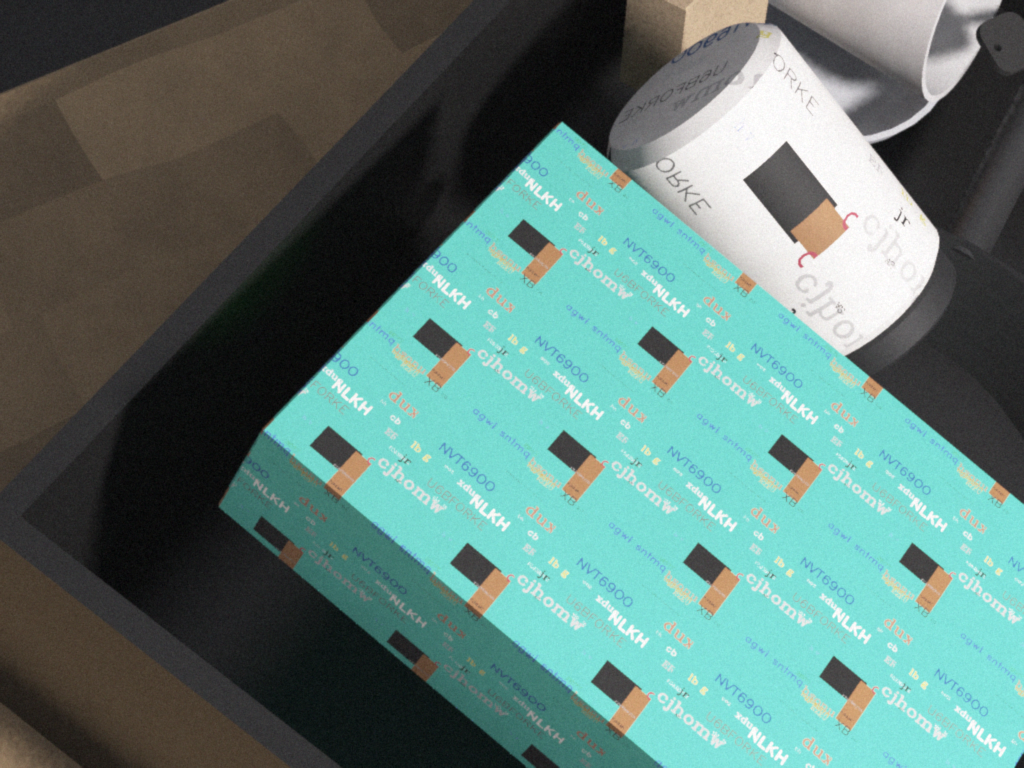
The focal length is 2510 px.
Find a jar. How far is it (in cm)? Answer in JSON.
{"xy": [787, 191], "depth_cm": 98.5}
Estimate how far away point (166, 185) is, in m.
1.13
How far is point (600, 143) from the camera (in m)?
1.18
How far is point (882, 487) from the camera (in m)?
0.92
